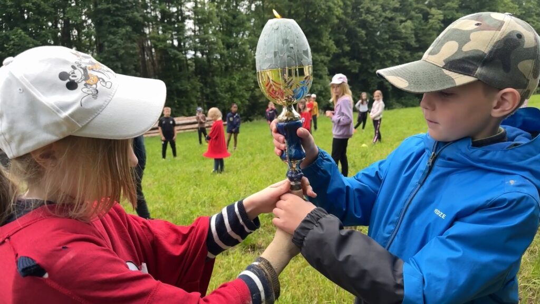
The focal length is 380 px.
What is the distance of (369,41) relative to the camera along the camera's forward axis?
1692 inches

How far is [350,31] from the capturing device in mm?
42938

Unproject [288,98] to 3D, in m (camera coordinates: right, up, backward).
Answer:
(0.09, 0.26, -1.83)

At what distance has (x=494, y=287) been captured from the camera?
141 cm

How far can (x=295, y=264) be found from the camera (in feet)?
12.5

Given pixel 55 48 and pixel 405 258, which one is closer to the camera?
pixel 55 48

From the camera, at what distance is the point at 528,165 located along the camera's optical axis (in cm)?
139

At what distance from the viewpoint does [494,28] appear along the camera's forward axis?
144 cm

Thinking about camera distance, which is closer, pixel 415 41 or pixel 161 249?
pixel 161 249

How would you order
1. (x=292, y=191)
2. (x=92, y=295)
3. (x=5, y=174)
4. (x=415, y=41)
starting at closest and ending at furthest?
(x=92, y=295), (x=5, y=174), (x=292, y=191), (x=415, y=41)

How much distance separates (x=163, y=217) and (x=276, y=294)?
178 inches

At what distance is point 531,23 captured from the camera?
4928cm

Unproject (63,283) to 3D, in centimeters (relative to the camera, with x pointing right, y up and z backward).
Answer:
(-63, -40, -116)

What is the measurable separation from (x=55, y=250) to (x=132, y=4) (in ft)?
93.1

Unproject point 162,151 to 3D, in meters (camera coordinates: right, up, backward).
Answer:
(-3.64, 0.01, -12.80)

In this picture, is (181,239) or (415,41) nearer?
(181,239)

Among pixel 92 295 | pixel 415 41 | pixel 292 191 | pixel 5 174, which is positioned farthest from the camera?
pixel 415 41

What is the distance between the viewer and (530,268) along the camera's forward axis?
10.8 ft

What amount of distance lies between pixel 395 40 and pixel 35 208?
151 feet

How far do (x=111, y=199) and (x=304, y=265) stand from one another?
2.70 metres

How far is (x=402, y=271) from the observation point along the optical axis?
1.35 m

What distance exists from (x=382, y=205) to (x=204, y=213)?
4181mm

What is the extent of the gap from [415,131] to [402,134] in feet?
2.31
